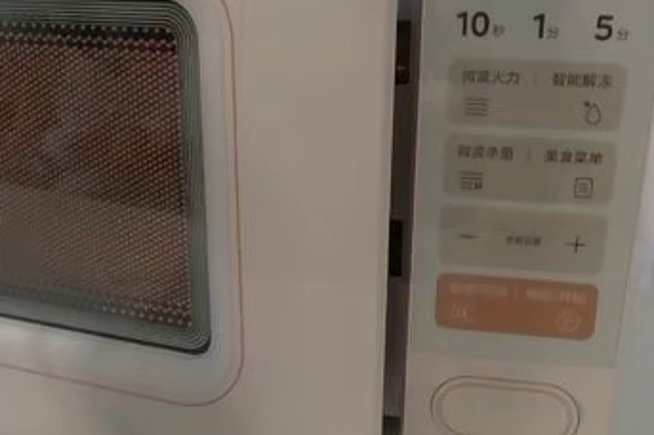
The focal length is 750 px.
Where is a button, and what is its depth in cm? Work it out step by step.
Location: (506, 413)
Edge pixels: (431, 404), (581, 419)
Span in pixels = sqrt((581 - 431)^2 + (419 - 404)^2) = 151 px
True span: about 5.8 cm
Distance = focal length * true span / span in pixels = 750 * 5.8 / 151 = 28.8 cm
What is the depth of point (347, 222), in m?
0.228
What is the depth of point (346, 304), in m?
0.239
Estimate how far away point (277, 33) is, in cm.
21.2
